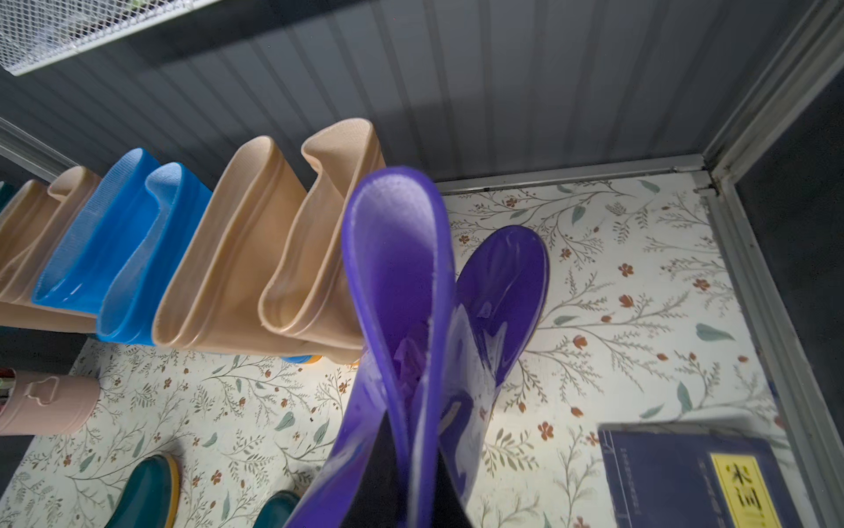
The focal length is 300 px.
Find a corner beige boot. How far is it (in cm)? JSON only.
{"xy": [306, 309], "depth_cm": 16.8}
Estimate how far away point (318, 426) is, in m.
0.411
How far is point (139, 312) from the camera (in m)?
0.217
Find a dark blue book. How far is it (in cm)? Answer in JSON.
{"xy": [696, 481], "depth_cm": 27.2}
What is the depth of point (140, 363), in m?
0.558
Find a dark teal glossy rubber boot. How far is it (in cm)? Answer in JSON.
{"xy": [147, 503], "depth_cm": 39.7}
